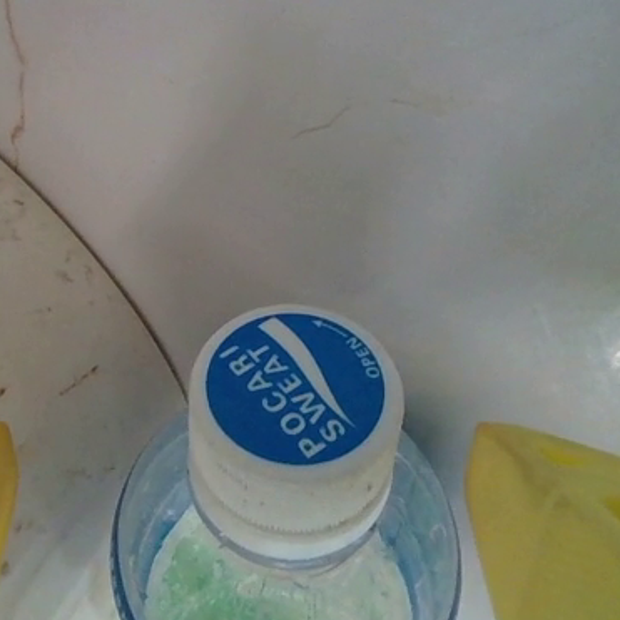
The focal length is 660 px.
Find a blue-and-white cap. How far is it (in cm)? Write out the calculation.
Pixel: (293, 391)
Edge pixels: (295, 306), (295, 560)
Size in pixels = 560 - 306 = 254 px
Actual size ≈ 3.5 cm
Distance = focal length · actual size / size in pixels = 660 · 3.5 / 254 = 9.1 cm
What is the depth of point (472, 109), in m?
0.09
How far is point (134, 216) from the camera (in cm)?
14.7
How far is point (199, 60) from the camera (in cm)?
11.0
